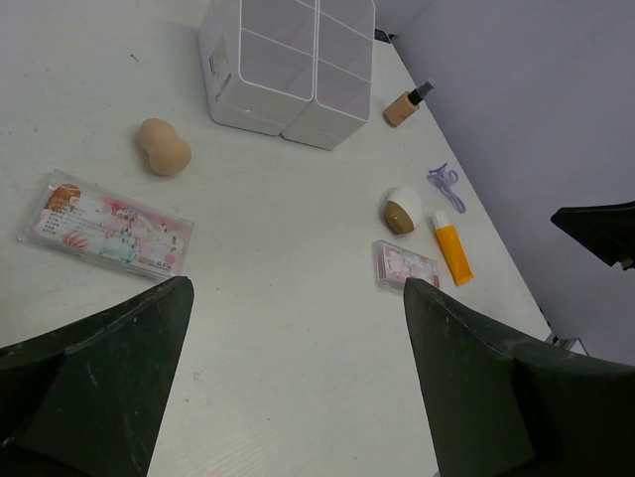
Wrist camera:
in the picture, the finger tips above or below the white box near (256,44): Below
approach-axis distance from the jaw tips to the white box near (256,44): 33.3 cm
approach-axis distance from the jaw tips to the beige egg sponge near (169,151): 20.1 cm
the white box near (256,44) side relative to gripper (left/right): Left
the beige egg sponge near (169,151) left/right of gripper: Left
